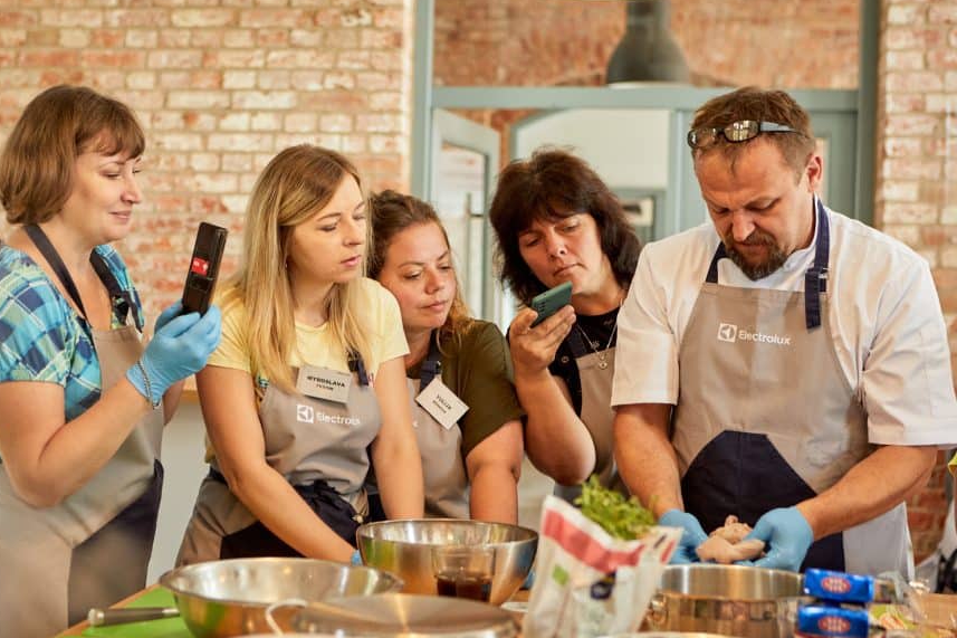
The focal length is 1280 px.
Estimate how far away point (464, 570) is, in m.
1.749
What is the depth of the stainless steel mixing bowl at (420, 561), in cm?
180.4
